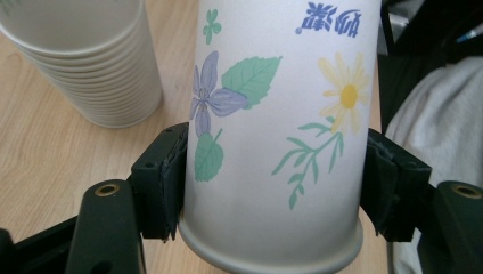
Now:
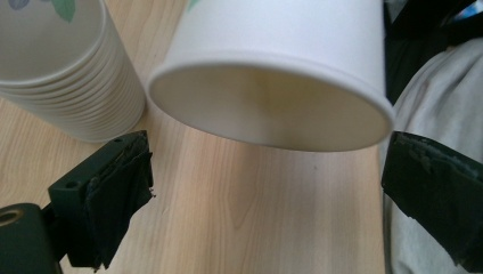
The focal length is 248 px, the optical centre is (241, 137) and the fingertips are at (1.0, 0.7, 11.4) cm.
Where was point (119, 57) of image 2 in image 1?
[145, 46]
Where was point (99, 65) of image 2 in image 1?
[129, 49]
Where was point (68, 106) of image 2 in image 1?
[92, 84]
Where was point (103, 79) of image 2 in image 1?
[129, 63]
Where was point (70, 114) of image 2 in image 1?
[91, 93]
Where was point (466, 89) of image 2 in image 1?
[465, 99]
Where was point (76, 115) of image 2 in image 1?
[97, 95]
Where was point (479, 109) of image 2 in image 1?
[476, 117]
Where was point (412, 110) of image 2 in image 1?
[414, 117]
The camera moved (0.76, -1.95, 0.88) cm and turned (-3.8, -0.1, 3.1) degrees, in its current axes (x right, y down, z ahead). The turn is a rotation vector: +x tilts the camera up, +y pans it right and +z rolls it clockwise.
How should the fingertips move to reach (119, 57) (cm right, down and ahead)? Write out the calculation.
Same point in image 1: (145, 46)
Lens distortion: small
With the camera's turn undone = (145, 46) rotated by (3.8, 0.1, -3.1) degrees = (138, 32)
Parallax in y = 32 − 57 = -25 px
Pixels from centre = 32 − 137 = -105 px
Depth = (focal length × move down − pixels from centre × move ahead) / parallax = (248 × (-1.95) − (-105) × 0.88) / (-25) = (-483.6 − (-92.4)) / (-25) = -391.2 / (-25) = 15.6 cm
Right of the camera = (x − centre x) × depth / focal length = (119 − 241) × 15.6 / 248 = -7.7 cm
Down from the camera = (y − centre y) × depth / focal length = (57 − 137) × 15.6 / 248 = -5.0 cm
Offset = (right, down, depth) − fingertips = (-7.7, -5.0, 15.6) − (1.0, 0.7, 11.4) = (-8.7, -5.7, 4.2) cm
Would closing now pinch that exact spot? no
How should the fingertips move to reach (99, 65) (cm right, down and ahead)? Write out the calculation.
Same point in image 1: (129, 49)
Lens distortion: small
With the camera's turn undone = (129, 49) rotated by (3.8, 0.1, -3.1) degrees = (122, 37)
Parallax in y = 37 − 65 = -28 px
Pixels from centre = 37 − 137 = -100 px
Depth = (focal length × move down − pixels from centre × move ahead) / parallax = (248 × (-1.95) − (-100) × 0.88) / (-28) = (-483.6 − (-88)) / (-28) = -395.6 / (-28) = 14.1 cm
Right of the camera = (x − centre x) × depth / focal length = (99 − 241) × 14.1 / 248 = -8.1 cm
Down from the camera = (y − centre y) × depth / focal length = (65 − 137) × 14.1 / 248 = -4.1 cm
Offset = (right, down, depth) − fingertips = (-8.1, -4.1, 14.1) − (1.0, 0.7, 11.4) = (-9.1, -4.8, 2.7) cm
Would closing now pinch that exact spot? no
